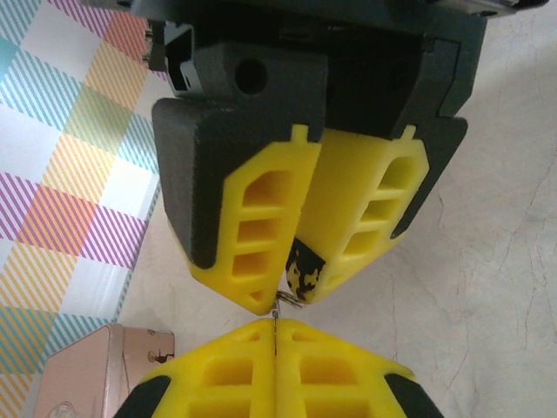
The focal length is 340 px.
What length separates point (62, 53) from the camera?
1.724ft

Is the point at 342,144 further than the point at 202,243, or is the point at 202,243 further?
the point at 342,144

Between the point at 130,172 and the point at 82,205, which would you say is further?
the point at 130,172

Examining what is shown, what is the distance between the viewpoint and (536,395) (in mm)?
201

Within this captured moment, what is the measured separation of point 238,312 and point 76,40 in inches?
19.64

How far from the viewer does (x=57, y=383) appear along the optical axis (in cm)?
41.5

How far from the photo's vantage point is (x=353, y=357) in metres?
0.070

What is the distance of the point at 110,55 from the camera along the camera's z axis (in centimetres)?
57.7

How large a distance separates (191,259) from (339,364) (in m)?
0.038

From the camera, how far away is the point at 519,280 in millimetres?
225

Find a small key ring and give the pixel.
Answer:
(286,299)

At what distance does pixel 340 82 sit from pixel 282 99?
3.8 centimetres

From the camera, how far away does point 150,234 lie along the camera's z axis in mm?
570

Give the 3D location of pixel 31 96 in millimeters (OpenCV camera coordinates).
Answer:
(-354, -167, 495)

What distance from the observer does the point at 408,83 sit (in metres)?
0.073

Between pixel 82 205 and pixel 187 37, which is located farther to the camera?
pixel 82 205

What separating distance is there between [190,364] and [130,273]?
1.905ft

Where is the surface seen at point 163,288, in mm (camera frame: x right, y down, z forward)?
(-159, 113, 492)
